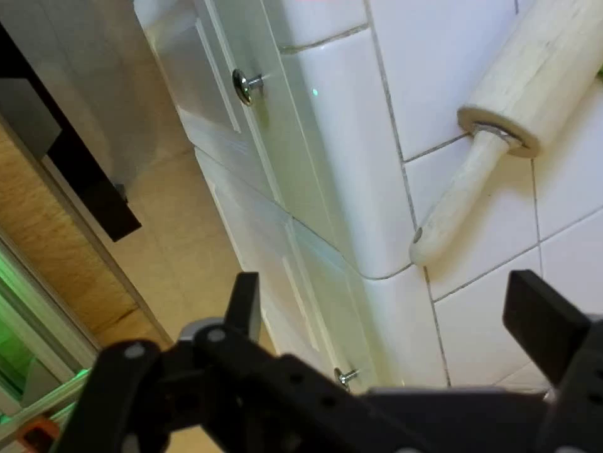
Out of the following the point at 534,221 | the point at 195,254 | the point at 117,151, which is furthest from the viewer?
the point at 195,254

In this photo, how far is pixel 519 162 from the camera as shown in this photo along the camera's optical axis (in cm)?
33.1

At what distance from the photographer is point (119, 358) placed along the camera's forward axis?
104mm

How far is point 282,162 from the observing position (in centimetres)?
42.4

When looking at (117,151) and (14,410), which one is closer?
(14,410)

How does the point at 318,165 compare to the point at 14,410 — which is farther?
the point at 14,410

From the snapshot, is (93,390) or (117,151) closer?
(93,390)

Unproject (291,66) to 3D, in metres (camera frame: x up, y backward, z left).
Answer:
(0.100, -0.287, 0.007)

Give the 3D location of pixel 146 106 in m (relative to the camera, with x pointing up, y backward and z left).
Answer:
(0.285, -1.092, 0.369)

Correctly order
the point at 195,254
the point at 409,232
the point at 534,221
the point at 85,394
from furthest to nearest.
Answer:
the point at 195,254 → the point at 534,221 → the point at 409,232 → the point at 85,394

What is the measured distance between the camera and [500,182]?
1.082ft

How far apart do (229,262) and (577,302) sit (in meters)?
0.974

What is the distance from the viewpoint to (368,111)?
10.79 inches

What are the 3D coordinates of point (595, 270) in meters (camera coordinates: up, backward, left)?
(-0.039, -0.404, -0.257)

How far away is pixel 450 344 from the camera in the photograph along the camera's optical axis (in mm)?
357

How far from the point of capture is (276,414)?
0.088 metres

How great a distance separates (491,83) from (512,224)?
0.127 m

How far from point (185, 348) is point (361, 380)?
39.9 centimetres

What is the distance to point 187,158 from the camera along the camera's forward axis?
115.8cm

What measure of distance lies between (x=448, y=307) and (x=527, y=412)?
264mm

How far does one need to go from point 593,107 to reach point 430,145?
148 millimetres

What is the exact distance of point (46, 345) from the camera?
40.6 cm

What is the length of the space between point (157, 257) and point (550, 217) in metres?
1.009
